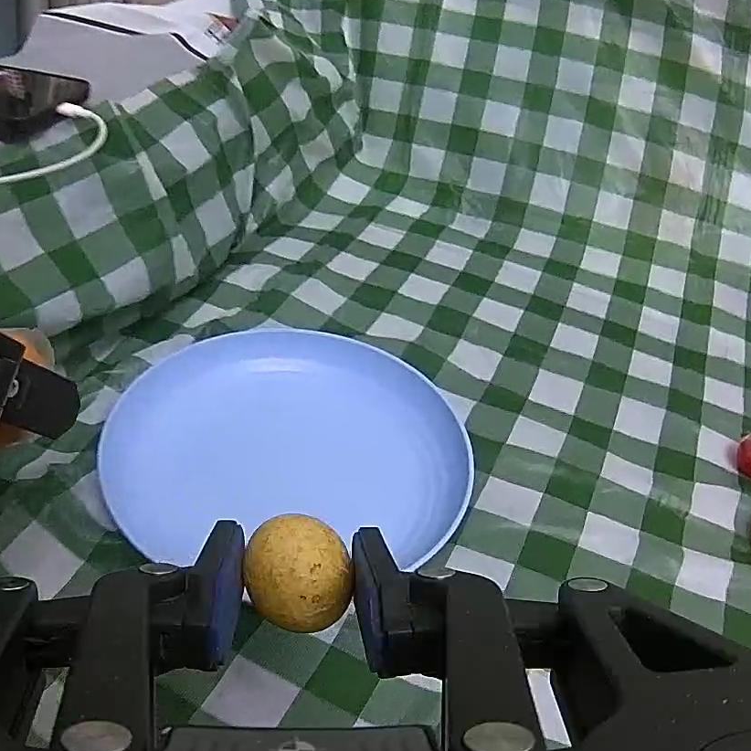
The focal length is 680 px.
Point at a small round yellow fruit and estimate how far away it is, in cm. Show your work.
Pixel: (299, 571)
Edges: (298, 514), (298, 632)
Size in the image = 632 - 514 = 118 px
Real size ≈ 2.3 cm
Distance = focal length × real size / size in the image = 680 × 2.3 / 118 = 13.3 cm
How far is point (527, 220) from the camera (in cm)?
58.8
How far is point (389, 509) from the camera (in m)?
0.352
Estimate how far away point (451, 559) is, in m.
0.333
